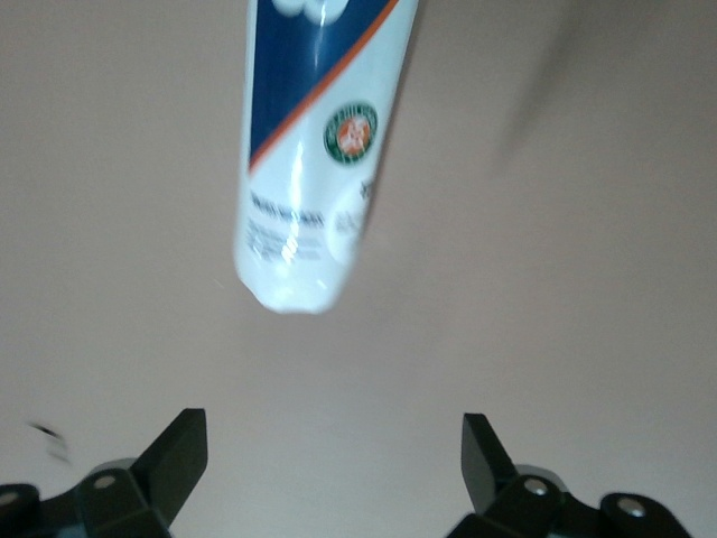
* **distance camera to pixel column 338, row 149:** 199 millimetres
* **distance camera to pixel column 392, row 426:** 432 millimetres
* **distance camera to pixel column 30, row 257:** 343 millimetres
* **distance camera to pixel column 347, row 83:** 182 millimetres
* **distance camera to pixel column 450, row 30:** 227 millimetres
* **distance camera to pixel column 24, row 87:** 264 millimetres
